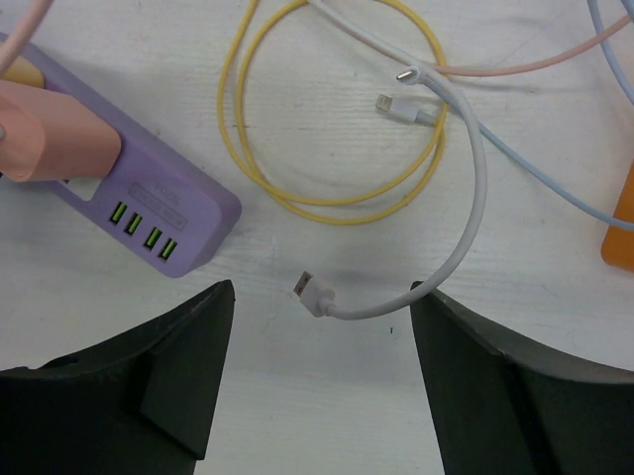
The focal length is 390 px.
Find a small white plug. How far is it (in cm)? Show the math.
Location: (315, 294)
Edges: (296, 284), (332, 305)
Size in the image = sqrt((332 - 296)^2 + (305 - 284)^2) = 42 px
Actual size ≈ 2.4 cm
Depth = focal length * actual size / size in the image = 390 * 2.4 / 42 = 22.3 cm
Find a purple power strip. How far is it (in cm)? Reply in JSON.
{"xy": [185, 210], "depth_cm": 19.0}
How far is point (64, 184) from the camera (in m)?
0.19
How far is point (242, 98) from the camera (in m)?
0.21
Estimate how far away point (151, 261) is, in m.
0.20
